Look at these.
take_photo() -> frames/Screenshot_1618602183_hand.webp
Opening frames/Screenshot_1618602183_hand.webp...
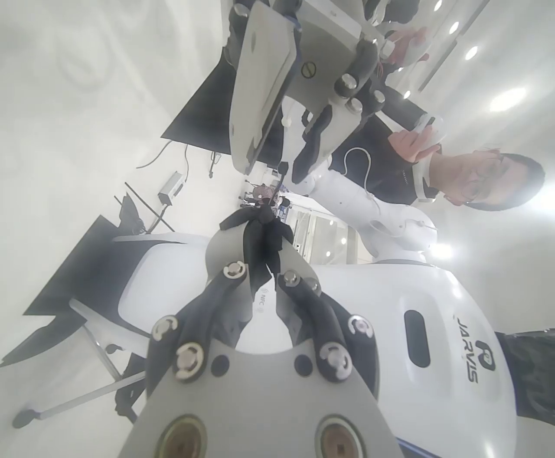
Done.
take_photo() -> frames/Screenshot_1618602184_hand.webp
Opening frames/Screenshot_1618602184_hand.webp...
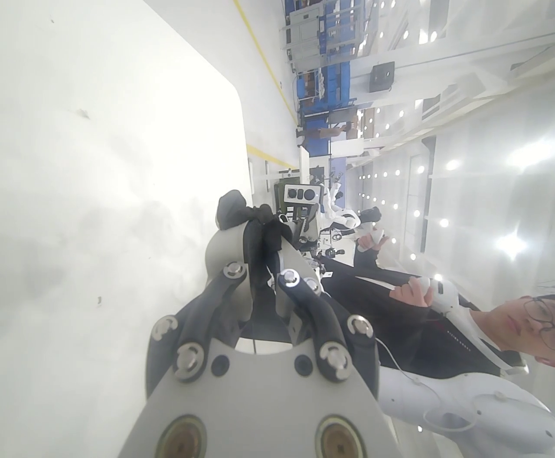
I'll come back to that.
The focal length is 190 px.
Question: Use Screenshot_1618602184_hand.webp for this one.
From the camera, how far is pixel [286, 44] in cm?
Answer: 426.9

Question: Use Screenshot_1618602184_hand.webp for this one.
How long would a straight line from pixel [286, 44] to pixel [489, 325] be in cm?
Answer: 571.1

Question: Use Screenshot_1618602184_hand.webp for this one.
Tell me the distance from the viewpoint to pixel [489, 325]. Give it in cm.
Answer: 52.6

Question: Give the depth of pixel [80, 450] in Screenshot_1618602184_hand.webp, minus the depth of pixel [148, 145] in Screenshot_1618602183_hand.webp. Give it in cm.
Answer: -13.7

